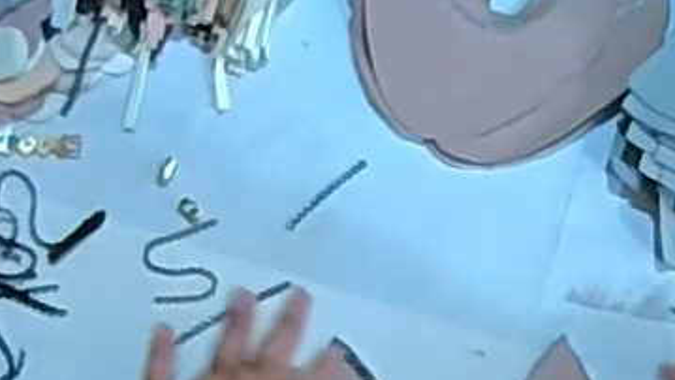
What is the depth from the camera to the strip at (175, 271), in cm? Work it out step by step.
Edge pixels: (194, 221), (194, 303)
Physical size parallel to the image plane ≈ 5.0 cm
Size in the image = 303 - 221 = 82 px
Focal length ≈ 1070 px
Distance = focal length · physical size / size in the image = 1070 · 5.0 / 82 = 65.2 cm
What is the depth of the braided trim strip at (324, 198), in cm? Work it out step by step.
Edge pixels: (285, 229), (366, 160)
Physical size parallel to the image plane ≈ 6.7 cm
Size in the image = √((366 - 285)² + (229 - 160)²) = 106 px
Distance = focal length · physical size / size in the image = 1070 · 6.7 / 106 = 67.6 cm
